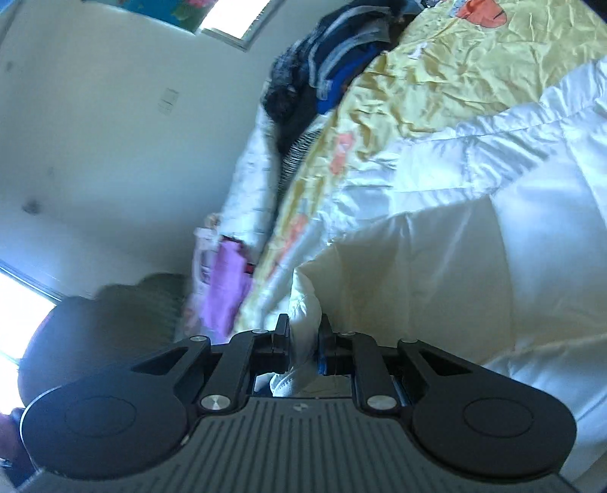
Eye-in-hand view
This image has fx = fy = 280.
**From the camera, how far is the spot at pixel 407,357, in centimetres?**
7.7 centimetres.

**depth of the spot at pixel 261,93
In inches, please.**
68.5 inches.

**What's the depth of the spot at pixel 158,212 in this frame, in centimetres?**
195.9 centimetres.

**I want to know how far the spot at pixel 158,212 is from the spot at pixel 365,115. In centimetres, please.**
194.0 centimetres.

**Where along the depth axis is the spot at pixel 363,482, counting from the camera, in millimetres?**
35 millimetres.

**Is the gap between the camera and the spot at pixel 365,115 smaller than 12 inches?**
No.

